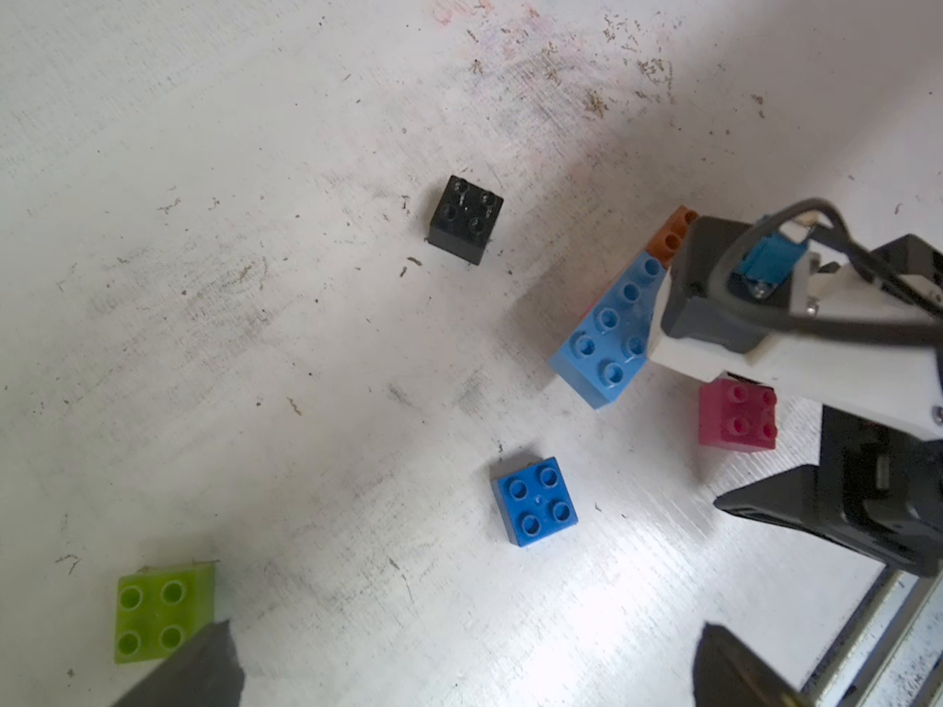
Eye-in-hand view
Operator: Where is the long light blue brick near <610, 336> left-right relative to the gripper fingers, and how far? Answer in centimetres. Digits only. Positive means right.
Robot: +6.3
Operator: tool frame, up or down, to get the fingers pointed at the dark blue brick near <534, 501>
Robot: down
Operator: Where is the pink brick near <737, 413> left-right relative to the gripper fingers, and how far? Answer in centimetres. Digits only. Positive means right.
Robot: +14.2
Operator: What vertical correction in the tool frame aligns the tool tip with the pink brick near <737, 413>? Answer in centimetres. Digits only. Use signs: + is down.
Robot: +4.0
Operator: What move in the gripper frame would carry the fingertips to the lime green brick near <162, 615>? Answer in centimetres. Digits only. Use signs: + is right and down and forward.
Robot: (-12.4, +8.1, +7.2)
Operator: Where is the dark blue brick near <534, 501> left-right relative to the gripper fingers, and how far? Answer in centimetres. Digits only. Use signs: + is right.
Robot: +3.3
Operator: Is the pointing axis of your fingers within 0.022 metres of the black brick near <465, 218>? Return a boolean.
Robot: false
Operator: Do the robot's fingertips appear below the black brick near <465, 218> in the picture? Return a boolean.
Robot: true
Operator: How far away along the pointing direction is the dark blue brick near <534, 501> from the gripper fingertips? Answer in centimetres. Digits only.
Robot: 11.6
